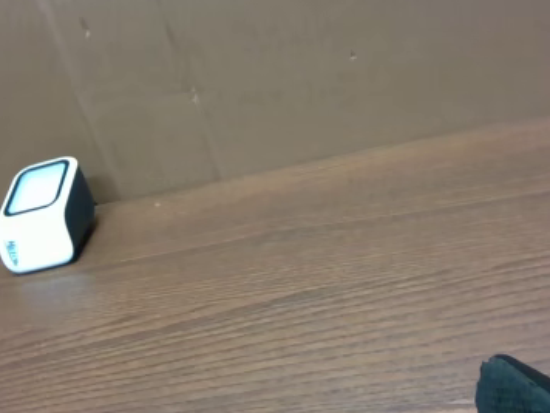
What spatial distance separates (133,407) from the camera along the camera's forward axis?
1.127 feet

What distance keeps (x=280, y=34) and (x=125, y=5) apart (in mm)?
180

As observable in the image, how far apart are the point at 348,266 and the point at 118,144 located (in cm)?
37.0

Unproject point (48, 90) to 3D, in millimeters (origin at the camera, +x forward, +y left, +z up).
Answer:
(614, 288, 147)

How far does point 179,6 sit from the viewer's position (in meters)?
0.552

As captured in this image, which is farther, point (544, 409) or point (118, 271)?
point (118, 271)

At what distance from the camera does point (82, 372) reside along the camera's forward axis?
38.8 cm

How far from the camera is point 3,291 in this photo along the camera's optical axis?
0.536 m

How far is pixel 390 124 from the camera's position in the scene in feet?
1.973

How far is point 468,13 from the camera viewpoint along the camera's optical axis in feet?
1.755

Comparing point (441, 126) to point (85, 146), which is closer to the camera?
point (441, 126)

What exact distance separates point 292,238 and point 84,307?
21.0 centimetres

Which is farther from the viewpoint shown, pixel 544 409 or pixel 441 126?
pixel 441 126

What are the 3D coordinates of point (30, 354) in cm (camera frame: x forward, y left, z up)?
(42.5, 21.4, -13.0)

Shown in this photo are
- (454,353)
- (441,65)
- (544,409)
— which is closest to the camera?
(544,409)

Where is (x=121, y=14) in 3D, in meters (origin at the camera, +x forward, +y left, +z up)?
(0.561, 0.178, 0.221)

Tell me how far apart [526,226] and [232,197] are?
0.313 m

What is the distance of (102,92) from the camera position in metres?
0.609

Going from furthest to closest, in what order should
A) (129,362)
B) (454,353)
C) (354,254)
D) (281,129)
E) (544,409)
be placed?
(281,129) → (354,254) → (129,362) → (454,353) → (544,409)

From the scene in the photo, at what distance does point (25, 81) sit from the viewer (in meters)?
0.610

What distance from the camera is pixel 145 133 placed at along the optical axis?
2.078 feet

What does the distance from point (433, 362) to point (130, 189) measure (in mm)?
480

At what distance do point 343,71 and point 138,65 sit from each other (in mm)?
244
